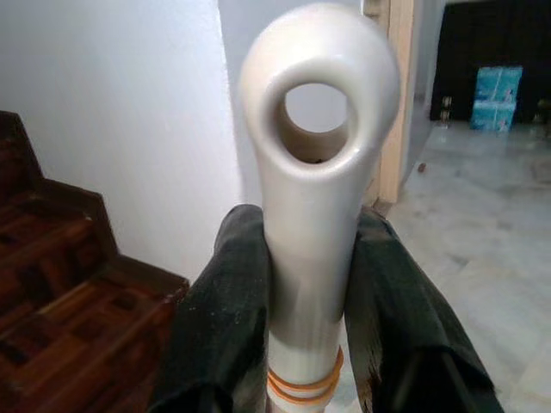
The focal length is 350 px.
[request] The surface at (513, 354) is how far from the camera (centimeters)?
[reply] Looks like 97 centimeters.
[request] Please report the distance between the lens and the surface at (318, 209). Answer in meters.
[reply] Approximately 0.06 meters.
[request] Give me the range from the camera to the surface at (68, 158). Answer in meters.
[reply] 0.76 meters.
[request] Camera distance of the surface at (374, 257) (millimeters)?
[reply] That's 71 millimeters.
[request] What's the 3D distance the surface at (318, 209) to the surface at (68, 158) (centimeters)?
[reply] Approximately 84 centimeters.
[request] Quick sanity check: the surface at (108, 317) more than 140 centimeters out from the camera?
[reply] No
